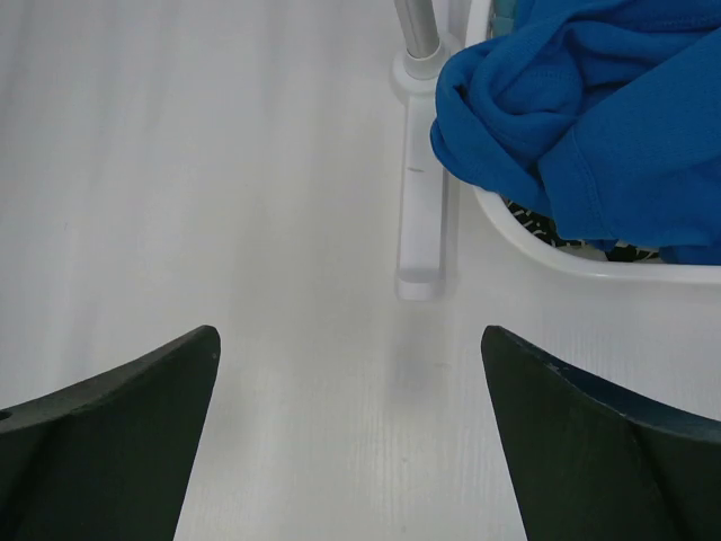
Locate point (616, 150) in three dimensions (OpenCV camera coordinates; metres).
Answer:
(0.119, -0.057, 0.202)

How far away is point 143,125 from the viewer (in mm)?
421

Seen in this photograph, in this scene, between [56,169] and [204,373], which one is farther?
[56,169]

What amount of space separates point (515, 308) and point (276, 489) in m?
0.22

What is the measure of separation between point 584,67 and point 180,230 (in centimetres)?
32.7

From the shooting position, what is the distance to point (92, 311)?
1.287ft

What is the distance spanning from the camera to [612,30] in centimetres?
22.4

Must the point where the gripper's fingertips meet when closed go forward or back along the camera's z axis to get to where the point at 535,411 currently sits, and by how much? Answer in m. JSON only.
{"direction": "back", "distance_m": 0.042}

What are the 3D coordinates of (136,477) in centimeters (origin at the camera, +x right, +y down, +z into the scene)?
(-4.8, 4.3, 9.3)

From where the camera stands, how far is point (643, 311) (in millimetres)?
294

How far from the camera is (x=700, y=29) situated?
22.1 cm

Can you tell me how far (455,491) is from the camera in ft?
0.98

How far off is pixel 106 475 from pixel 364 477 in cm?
26.0

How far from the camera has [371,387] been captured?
325 mm

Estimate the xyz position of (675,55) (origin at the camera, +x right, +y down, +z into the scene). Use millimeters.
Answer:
(147, -102, 203)

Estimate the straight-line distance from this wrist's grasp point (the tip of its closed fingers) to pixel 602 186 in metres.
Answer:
0.14

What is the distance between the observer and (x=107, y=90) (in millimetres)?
441

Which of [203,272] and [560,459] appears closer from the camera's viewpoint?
[560,459]

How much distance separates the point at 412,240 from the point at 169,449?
239 millimetres

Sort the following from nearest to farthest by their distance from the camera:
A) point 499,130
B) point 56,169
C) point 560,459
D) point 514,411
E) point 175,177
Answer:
1. point 560,459
2. point 514,411
3. point 499,130
4. point 175,177
5. point 56,169

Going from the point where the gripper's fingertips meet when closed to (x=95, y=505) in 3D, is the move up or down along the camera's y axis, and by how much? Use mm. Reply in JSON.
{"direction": "down", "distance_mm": 21}

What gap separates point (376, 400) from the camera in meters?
0.32

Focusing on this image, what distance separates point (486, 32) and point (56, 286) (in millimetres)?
417

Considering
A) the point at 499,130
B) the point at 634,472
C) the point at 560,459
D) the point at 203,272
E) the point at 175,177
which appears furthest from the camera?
the point at 175,177

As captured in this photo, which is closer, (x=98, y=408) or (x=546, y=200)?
(x=98, y=408)

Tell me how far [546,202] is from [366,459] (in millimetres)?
212

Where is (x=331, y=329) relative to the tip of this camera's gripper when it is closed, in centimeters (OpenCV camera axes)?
(-1.8, 2.2, 19.1)
